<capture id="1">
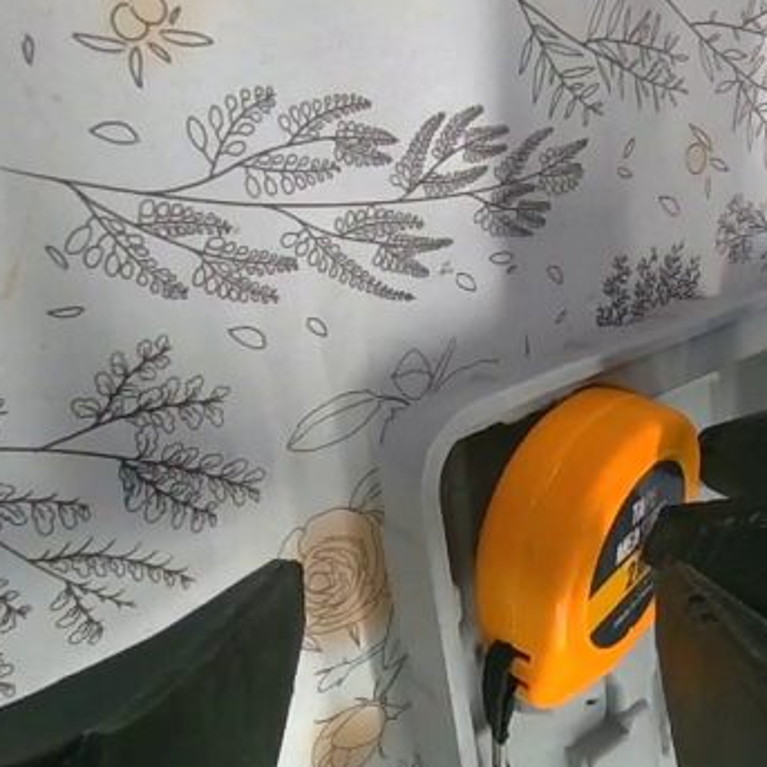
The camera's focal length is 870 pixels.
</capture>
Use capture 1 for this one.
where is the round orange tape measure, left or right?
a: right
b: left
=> a
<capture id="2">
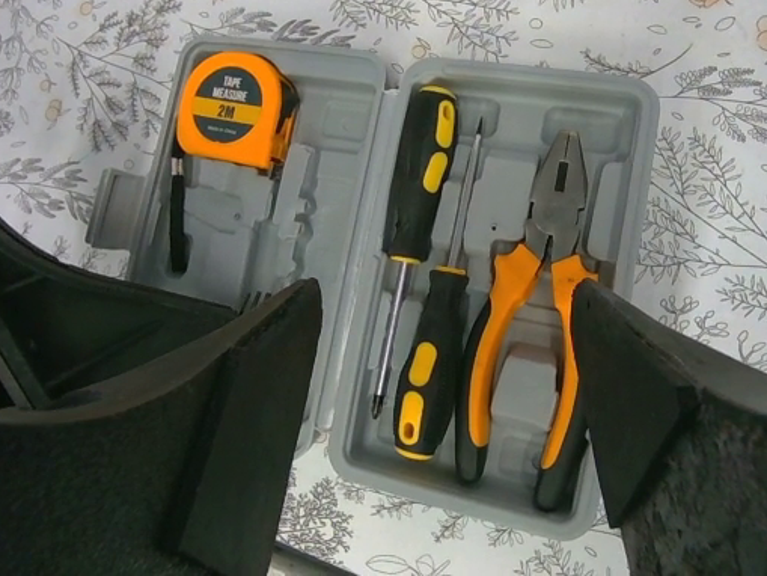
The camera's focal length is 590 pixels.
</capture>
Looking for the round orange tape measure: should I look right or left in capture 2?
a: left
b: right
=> a
